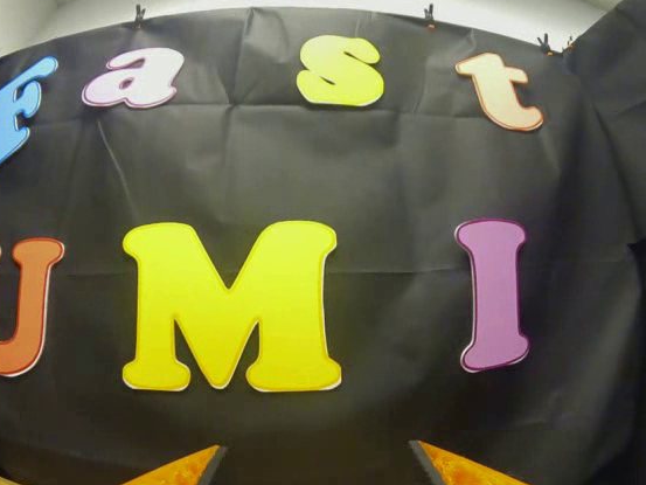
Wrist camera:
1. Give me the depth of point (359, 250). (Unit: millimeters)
611 millimeters
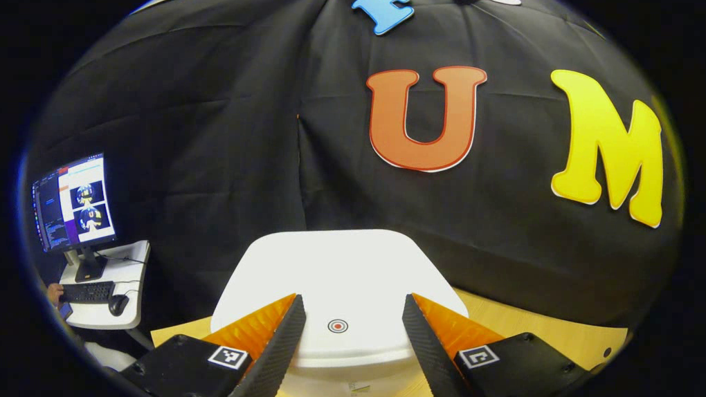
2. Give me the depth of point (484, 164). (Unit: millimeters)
384 millimeters
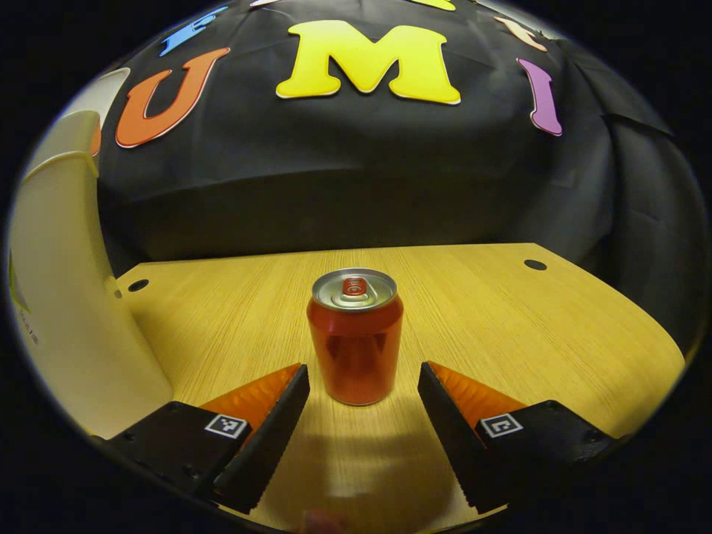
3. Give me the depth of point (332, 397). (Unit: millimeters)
170 millimeters
